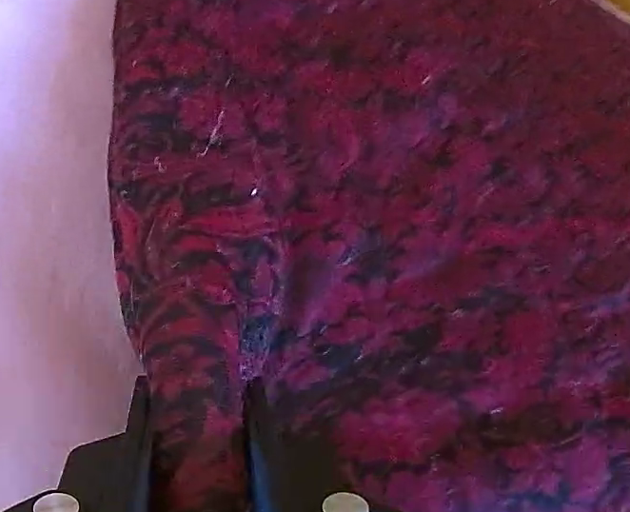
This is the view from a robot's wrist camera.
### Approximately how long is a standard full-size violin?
A standard full-size violin is approximately 60 centimetres long.

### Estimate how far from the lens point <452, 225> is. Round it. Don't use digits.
Nineteen centimetres

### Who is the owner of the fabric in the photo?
The photo does not show who owns the fabric.

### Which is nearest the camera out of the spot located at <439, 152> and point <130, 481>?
Point <130, 481>

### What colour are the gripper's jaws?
The gripper's jaws are black.

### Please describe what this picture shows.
The picture shows a dark-patterned reddish-purple fabric, part of which lies between the two jaws of a gripper, with a pale surface along the left side.

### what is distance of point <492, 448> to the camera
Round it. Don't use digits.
Fifteen centimetres

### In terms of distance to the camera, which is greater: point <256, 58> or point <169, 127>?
Point <256, 58>

